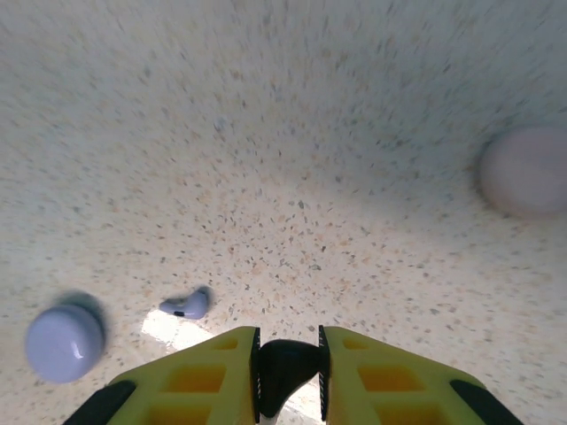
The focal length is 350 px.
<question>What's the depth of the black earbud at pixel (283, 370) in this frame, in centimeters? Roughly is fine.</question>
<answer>That's 9 centimeters.</answer>
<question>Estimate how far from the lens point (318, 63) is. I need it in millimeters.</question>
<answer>It's about 210 millimeters away.</answer>
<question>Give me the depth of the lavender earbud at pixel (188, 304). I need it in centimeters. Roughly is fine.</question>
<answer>Roughly 21 centimeters from the viewpoint.</answer>
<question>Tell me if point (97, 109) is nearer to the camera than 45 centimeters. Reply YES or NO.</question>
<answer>YES</answer>
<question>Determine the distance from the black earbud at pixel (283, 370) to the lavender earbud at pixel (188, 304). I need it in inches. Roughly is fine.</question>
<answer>The distance is about 5 inches.</answer>
